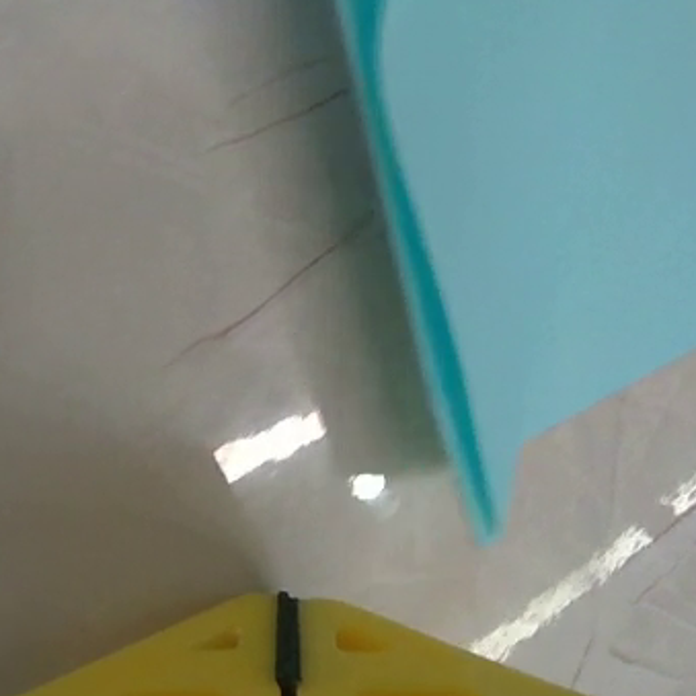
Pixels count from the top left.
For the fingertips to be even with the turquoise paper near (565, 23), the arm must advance 44 mm.
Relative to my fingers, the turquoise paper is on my right.
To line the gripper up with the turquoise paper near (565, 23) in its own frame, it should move 36 mm right and 63 mm up.
